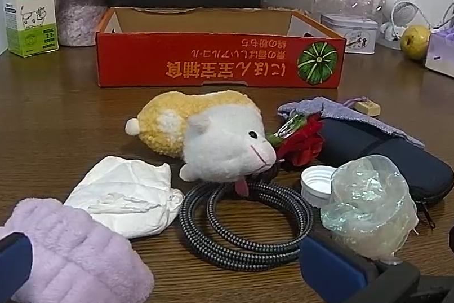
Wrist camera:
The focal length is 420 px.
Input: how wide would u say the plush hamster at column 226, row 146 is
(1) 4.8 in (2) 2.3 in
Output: 2
